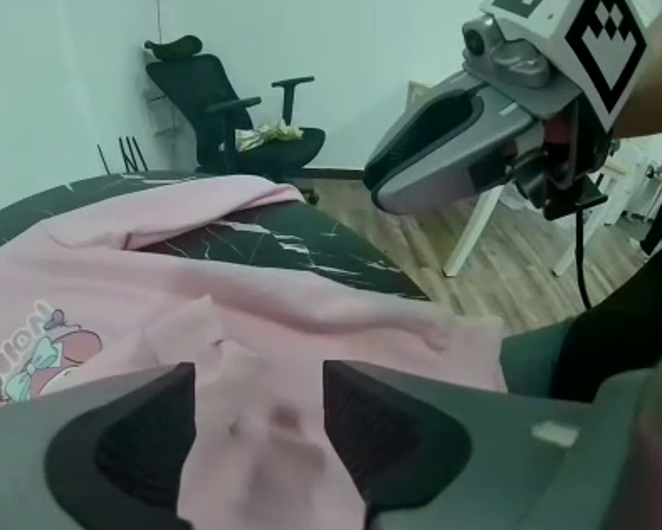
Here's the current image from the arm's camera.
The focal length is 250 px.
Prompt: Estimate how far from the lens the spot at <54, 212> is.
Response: 0.22 metres.

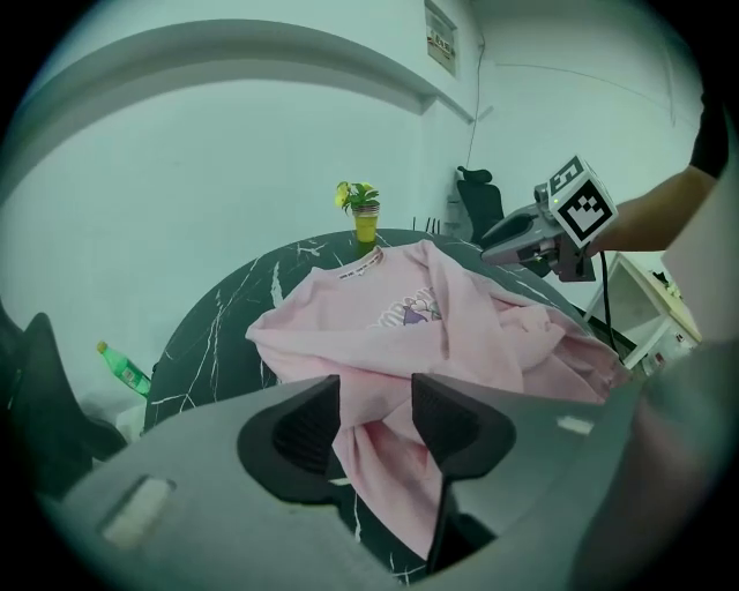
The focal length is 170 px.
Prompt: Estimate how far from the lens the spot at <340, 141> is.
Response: 0.66 metres.

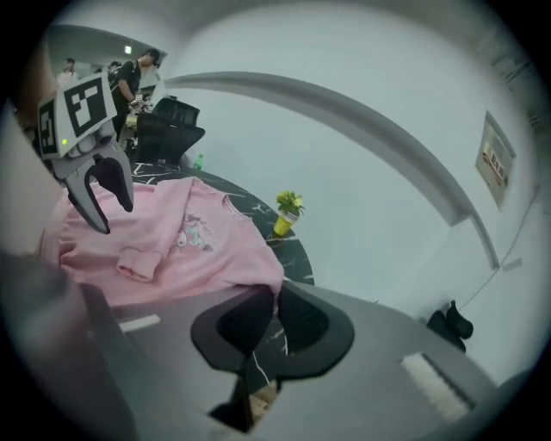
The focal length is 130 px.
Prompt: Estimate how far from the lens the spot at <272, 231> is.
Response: 0.51 metres.

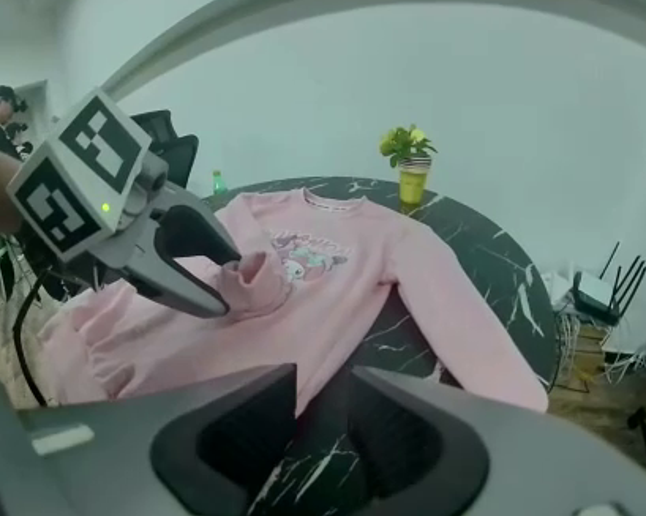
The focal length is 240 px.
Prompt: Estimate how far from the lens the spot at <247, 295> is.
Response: 0.23 metres.

